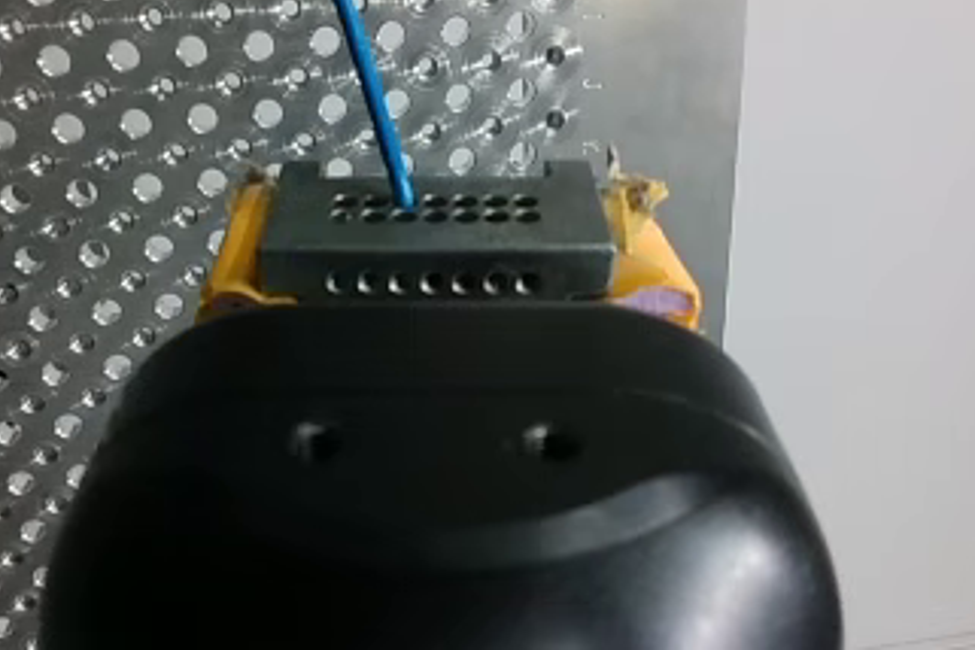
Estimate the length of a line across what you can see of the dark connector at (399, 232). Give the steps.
Real size ≈ 4.2 cm
Opposite edges: (265, 232), (608, 232)
Size in pixels = 608 - 265 = 343 px
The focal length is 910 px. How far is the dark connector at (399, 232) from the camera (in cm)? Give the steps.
Distance = focal length * real size / size in pixels = 910 * 4.2 / 343 = 11.1 cm
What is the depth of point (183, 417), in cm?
7.1
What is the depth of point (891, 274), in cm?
33.7
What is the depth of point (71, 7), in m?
0.27
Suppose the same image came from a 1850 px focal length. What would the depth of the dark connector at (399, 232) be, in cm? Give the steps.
Distance = focal length * real size / size in pixels = 1850 * 4.2 / 343 = 22.7 cm
